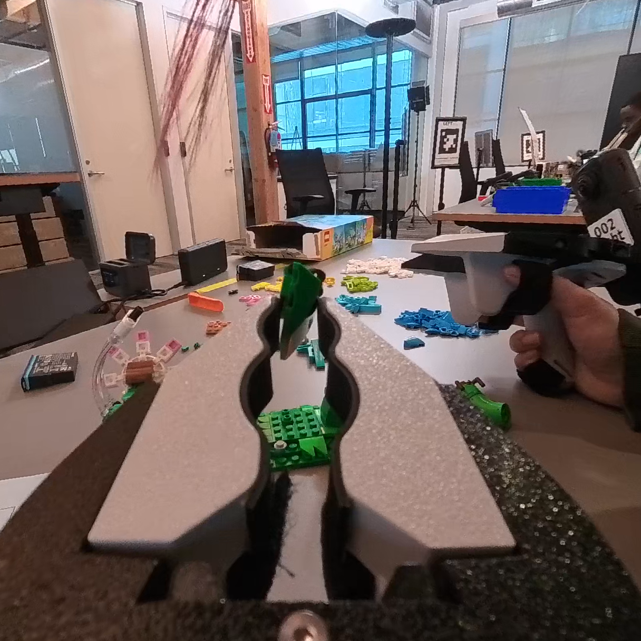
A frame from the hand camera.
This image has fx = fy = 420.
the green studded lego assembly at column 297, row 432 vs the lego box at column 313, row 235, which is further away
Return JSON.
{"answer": "lego box"}
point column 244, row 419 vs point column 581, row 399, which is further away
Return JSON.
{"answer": "point column 581, row 399"}
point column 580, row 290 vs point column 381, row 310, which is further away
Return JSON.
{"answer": "point column 381, row 310"}
